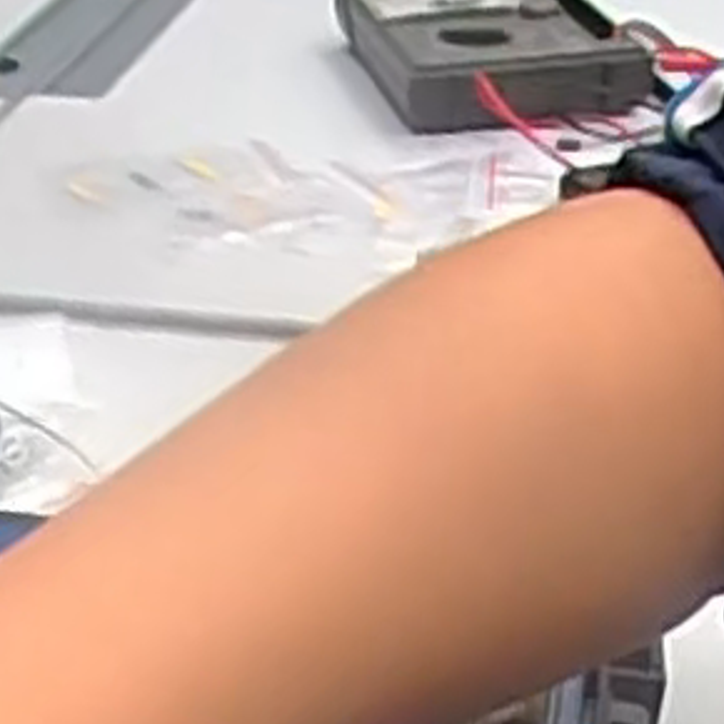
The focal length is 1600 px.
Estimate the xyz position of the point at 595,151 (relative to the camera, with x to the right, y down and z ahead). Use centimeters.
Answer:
(10.5, -9.6, 74.6)

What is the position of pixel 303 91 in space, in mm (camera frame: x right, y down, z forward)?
(-30, -135, 805)

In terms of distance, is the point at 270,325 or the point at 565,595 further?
the point at 270,325

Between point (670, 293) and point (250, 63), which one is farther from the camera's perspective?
point (250, 63)

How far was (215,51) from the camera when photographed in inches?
33.80

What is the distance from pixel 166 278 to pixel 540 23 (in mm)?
262

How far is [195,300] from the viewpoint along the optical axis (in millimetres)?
631

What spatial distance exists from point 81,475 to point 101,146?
26.5 cm

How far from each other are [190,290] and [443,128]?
19.1 centimetres

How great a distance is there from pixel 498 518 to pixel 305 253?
0.42 m

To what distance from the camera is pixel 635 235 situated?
0.29 metres

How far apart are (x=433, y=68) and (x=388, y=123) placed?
38 mm

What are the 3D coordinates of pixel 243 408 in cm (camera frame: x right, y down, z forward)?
(-1.8, 0.7, 23.9)

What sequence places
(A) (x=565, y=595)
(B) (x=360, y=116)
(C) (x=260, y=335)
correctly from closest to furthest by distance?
(A) (x=565, y=595), (C) (x=260, y=335), (B) (x=360, y=116)

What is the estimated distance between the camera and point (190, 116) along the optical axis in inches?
30.48

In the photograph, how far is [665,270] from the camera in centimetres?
28.0

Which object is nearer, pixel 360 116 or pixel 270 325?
pixel 270 325

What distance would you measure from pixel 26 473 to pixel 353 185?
0.25 metres

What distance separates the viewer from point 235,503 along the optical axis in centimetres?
22.0

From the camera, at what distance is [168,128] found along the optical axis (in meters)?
0.76

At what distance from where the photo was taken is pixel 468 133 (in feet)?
2.43

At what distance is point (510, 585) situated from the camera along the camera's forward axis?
0.810 ft

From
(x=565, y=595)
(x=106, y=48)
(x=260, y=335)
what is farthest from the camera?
(x=106, y=48)
